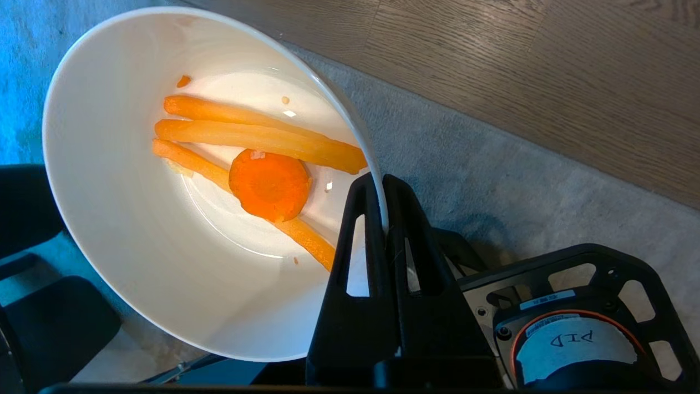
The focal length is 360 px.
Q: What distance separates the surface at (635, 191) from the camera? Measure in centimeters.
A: 69.5
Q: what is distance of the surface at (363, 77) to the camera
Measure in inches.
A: 30.2
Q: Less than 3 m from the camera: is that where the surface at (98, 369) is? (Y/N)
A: Y
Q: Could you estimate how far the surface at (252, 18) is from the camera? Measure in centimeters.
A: 79.8
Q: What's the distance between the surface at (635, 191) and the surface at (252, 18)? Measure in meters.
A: 0.878
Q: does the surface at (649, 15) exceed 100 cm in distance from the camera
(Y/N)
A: N
